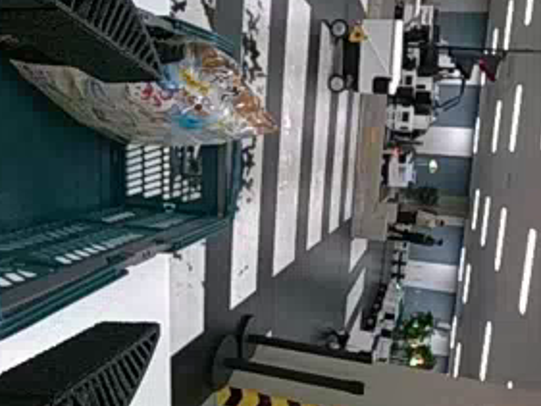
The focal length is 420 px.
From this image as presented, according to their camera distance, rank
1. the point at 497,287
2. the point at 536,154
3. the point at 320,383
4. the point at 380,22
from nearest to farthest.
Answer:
the point at 320,383 < the point at 380,22 < the point at 536,154 < the point at 497,287

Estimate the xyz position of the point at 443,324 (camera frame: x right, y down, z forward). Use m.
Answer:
(6.032, 4.239, 13.940)

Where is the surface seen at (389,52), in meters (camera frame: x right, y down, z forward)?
(1.198, -1.509, 4.068)

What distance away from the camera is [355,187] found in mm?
6579

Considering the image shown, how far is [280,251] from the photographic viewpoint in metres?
3.49

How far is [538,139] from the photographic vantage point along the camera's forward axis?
588.8 cm

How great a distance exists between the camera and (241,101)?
1.254 feet

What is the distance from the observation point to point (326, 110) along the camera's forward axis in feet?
14.41

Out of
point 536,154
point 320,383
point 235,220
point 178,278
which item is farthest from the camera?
point 536,154

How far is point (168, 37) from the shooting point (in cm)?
35.4

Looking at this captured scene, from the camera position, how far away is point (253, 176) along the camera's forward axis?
2.83 m

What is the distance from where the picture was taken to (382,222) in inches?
261.21

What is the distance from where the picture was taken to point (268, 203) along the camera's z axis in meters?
3.12

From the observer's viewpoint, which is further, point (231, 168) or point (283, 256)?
point (283, 256)

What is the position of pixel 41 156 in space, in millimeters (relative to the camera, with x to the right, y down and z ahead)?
(-222, -45, 433)

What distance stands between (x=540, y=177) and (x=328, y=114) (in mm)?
3409

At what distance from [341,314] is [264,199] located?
427.1 centimetres

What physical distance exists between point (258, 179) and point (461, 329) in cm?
1066.0

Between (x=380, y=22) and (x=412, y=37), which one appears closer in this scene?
(x=380, y=22)

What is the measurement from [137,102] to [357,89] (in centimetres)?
435.6

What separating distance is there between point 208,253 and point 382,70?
280.8 centimetres

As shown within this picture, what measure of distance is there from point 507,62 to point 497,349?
641.7 centimetres

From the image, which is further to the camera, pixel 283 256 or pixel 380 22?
pixel 380 22
